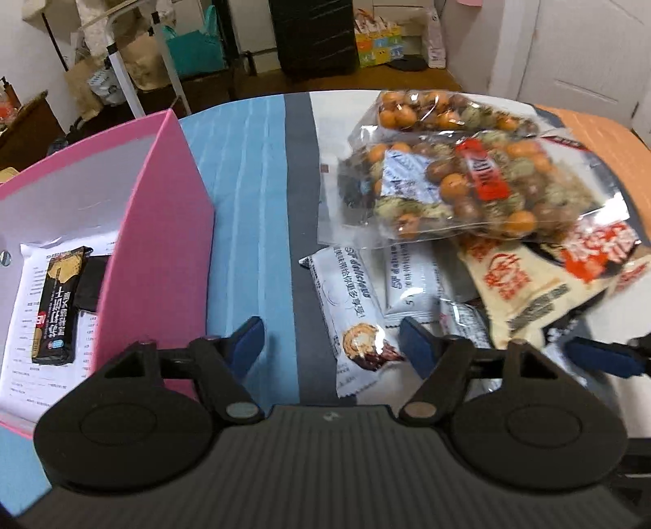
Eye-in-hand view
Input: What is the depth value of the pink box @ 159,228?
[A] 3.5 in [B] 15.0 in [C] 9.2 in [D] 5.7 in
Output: [D]
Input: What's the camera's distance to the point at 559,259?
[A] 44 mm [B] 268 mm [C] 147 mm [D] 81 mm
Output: [C]
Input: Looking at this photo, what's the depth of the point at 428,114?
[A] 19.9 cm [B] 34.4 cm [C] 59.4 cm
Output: [A]
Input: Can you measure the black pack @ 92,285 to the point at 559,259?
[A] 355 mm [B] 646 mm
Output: [A]
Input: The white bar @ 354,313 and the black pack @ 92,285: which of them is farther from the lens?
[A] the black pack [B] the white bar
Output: [A]
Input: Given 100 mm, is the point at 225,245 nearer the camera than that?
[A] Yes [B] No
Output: [B]
